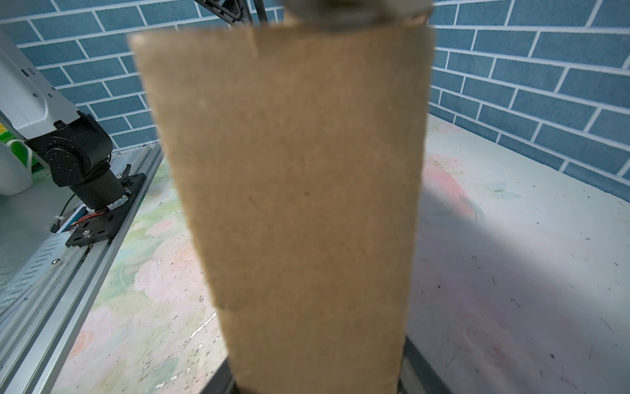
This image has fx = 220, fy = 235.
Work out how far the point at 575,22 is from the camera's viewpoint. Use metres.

~0.33 m

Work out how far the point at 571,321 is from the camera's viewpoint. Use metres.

~0.21 m

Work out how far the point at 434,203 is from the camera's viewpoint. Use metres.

~0.35 m

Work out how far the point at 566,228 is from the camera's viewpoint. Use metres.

~0.29 m

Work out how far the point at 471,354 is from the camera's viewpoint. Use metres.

~0.20 m

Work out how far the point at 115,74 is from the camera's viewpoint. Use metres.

~0.57 m

